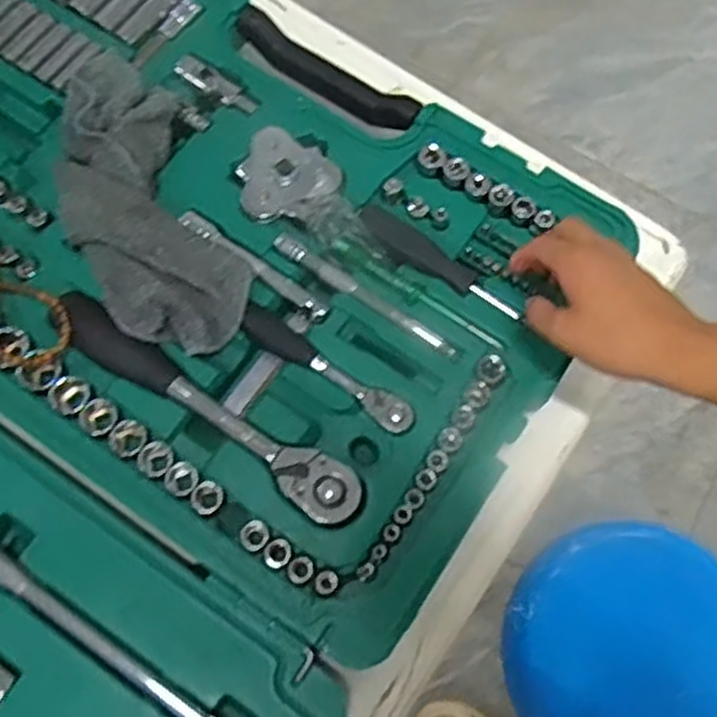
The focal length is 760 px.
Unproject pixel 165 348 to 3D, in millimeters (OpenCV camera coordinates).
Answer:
(-132, -7, 522)

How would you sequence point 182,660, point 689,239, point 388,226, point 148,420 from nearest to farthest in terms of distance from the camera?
point 182,660
point 148,420
point 388,226
point 689,239

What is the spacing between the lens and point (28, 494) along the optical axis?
48.2cm

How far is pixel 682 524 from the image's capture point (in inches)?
50.81

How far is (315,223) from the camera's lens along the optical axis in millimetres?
559

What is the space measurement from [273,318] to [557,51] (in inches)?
54.30

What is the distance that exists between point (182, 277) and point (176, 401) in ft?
0.277

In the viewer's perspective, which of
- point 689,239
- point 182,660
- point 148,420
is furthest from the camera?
point 689,239

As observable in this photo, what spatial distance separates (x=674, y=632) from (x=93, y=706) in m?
0.640

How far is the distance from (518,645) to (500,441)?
425 mm

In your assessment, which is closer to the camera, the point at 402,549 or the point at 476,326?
the point at 402,549

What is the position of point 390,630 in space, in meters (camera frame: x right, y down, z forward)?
(0.019, 0.167, 0.467)

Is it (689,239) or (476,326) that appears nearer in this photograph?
(476,326)

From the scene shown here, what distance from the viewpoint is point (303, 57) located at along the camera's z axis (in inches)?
24.43

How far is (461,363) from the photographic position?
1.725 ft

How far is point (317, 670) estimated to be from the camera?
0.456 metres

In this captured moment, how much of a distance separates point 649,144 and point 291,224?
1.258 metres

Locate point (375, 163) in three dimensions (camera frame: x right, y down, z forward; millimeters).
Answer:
(13, -147, 573)

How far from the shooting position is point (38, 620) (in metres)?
0.463

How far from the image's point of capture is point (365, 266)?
0.549 metres

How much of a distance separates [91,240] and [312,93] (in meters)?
0.209

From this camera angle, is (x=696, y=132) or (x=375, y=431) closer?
(x=375, y=431)

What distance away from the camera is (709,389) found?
0.393 m
